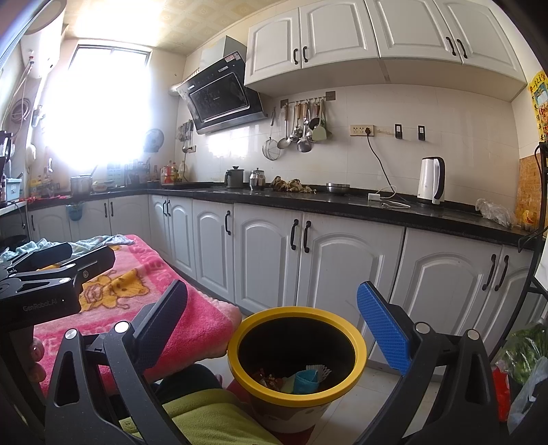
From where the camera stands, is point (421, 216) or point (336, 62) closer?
Point (421, 216) is closest.
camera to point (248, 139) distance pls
That's 65 in.
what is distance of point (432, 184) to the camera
Point (432, 184) sits about 30 in away.
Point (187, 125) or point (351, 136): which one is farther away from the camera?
Point (187, 125) is the more distant one.
